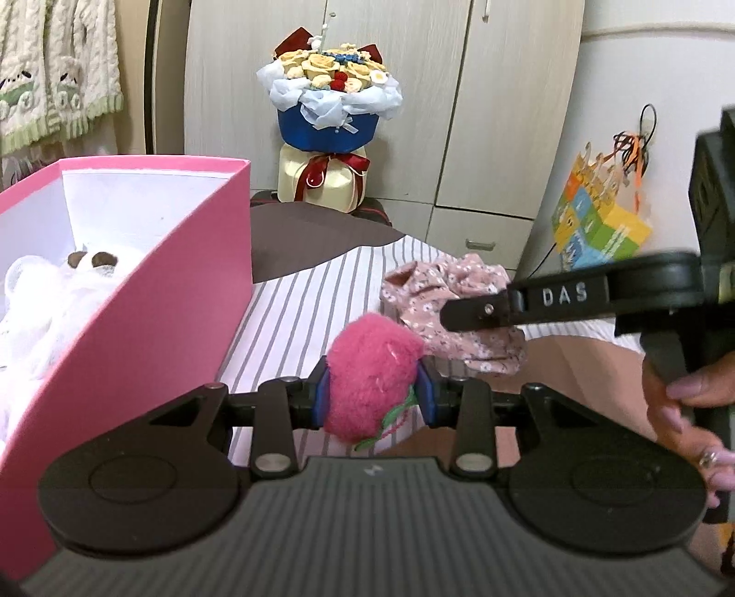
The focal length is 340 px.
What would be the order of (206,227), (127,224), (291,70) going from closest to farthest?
(206,227), (127,224), (291,70)

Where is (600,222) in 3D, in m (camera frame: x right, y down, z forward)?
(0.427, -0.114, 0.529)

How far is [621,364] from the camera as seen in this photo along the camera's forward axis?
10.32 inches

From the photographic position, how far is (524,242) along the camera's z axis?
1.020 m

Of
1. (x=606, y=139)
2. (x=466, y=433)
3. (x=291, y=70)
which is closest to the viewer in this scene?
(x=466, y=433)

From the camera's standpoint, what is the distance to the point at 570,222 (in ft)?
2.163

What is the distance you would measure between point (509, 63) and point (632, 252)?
0.564 meters

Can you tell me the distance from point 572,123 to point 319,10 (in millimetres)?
760

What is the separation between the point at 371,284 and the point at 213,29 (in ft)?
2.618

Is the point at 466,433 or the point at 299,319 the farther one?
the point at 299,319

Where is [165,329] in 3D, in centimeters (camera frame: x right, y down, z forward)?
(-8.6, 1.9, 12.4)

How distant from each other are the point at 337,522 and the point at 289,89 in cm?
58.8

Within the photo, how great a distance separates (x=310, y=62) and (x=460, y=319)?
1.789 ft

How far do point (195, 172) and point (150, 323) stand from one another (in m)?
0.141

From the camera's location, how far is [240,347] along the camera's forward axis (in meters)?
0.220

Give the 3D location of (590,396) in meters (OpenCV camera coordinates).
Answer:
(0.177, 0.091, 0.224)

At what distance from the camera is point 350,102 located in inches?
20.64

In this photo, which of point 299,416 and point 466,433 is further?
point 299,416

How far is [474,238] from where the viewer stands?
1.008 meters

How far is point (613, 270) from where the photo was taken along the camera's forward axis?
0.092 m

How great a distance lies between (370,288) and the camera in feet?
0.952

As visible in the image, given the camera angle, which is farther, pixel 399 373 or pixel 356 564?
pixel 399 373

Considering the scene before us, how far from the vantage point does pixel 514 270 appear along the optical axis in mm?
1093
